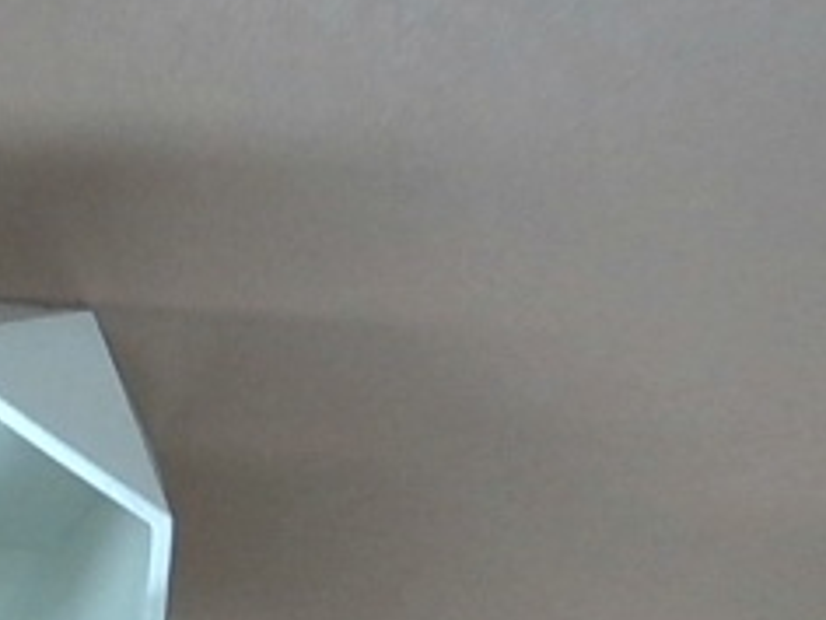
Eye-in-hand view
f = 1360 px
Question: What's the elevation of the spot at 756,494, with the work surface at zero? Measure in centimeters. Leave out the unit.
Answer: 0.0

